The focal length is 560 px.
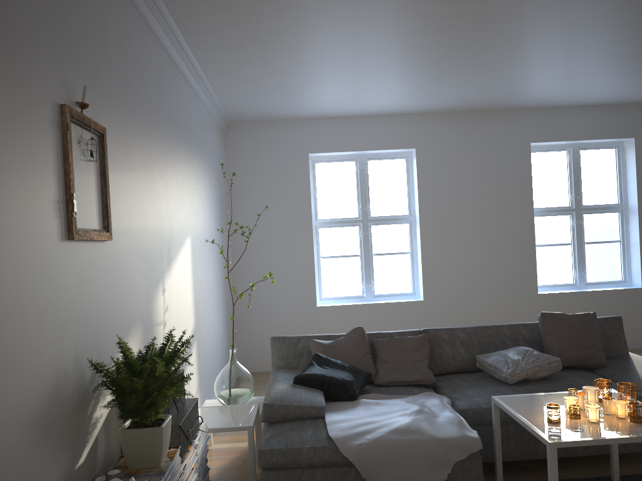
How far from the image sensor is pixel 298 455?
8.68ft

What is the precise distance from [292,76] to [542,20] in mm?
1932

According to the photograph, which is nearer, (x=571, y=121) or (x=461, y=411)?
(x=461, y=411)

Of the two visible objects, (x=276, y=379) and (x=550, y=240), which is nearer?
(x=276, y=379)

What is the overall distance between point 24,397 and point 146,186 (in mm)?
1561

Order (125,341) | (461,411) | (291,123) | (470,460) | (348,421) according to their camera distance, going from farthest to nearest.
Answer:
(291,123)
(461,411)
(348,421)
(470,460)
(125,341)

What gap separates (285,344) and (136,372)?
1904 mm

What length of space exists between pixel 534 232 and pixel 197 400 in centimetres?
478

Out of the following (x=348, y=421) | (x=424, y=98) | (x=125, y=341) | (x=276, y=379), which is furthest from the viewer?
(x=424, y=98)

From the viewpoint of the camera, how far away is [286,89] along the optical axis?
499 cm

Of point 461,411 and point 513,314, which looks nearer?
point 461,411

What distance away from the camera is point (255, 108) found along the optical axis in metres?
5.61

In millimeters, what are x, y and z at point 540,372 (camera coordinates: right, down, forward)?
(1378, 779, 3496)

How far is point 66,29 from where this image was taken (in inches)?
78.7

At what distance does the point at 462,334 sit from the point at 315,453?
1721 millimetres

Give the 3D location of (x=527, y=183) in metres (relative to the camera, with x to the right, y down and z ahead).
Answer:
(2.34, -0.75, 6.28)

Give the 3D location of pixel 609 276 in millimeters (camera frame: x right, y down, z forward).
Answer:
(3412, 323, 6583)

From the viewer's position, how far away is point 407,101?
5.66 m

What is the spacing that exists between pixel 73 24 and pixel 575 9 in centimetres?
300

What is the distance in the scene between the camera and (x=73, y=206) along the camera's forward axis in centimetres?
192

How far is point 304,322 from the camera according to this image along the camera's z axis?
20.4 feet

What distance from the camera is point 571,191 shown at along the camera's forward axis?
653 centimetres

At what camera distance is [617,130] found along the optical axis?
631 cm
